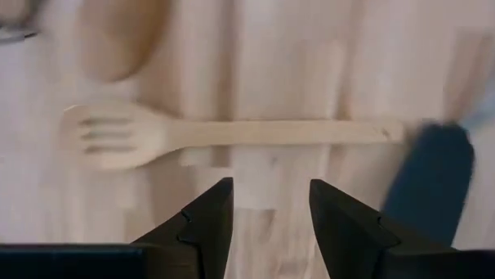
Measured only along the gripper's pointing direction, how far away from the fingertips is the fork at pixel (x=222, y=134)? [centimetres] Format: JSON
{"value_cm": 13.0}
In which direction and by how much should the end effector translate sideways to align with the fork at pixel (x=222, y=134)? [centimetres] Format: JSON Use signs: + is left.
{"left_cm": 3.4}
